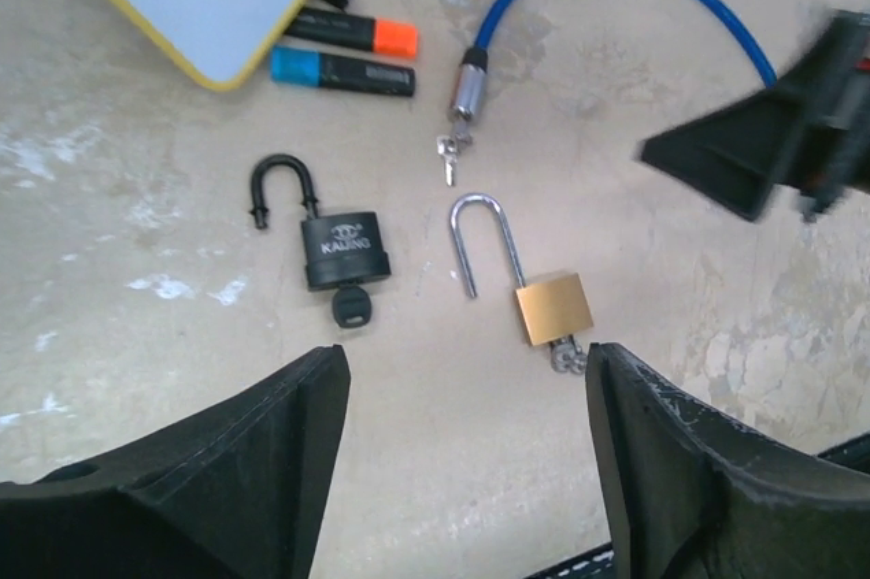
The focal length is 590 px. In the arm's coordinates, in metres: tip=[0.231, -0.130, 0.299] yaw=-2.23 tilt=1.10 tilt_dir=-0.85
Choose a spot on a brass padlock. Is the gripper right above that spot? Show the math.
Brass padlock: pixel (550, 299)
Spot straight below the gripper: (346, 380)
Error right in the picture ~ 0.151 m
Error up in the picture ~ 0.065 m
Picture right, in the arm's axes = (cos(yaw), sin(yaw)) = (cos(-2.23), sin(-2.23)) = (-0.612, -0.790)
Picture up, in the arm's axes = (-sin(yaw), cos(yaw)) = (0.790, -0.612)
Move = error right * picture right + error up * picture up = 0.151 * (-0.612, -0.790) + 0.065 * (0.790, -0.612) = (-0.041, -0.159) m
Goal = tip + move = (0.231, -0.130) + (-0.041, -0.159) = (0.190, -0.289) m
Distance to move = sqrt((-0.041)**2 + (-0.159)**2) = 0.164 m
Lined up (within 0.02 m)? 0.164 >= 0.02, so no
